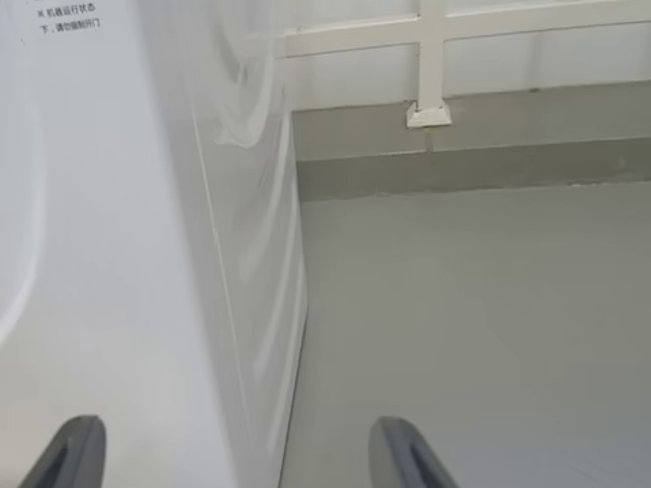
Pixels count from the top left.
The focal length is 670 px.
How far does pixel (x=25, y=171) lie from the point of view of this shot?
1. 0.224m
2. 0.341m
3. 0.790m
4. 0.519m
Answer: 2
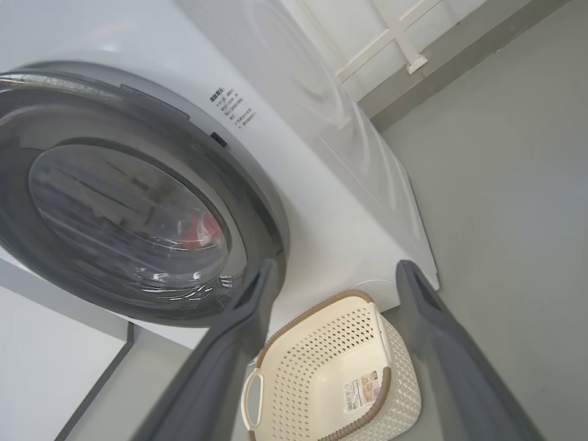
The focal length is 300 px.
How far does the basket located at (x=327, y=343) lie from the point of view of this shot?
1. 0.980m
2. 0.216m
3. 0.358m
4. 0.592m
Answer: 4
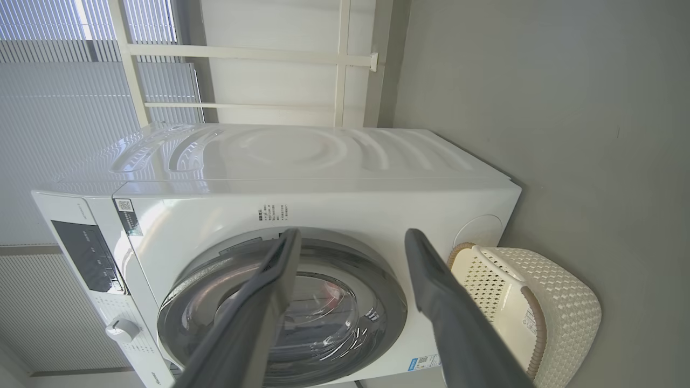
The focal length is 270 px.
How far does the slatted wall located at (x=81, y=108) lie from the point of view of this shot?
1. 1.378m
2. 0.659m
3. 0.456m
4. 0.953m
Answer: 4
